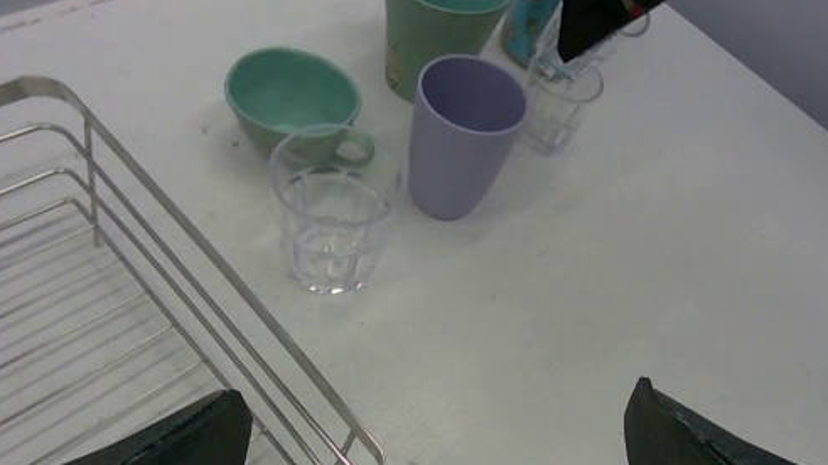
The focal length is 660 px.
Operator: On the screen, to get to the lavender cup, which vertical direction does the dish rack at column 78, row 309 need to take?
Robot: Up
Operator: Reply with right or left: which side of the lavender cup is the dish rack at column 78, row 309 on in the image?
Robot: Left
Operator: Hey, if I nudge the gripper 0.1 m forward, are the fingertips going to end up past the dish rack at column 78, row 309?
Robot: No
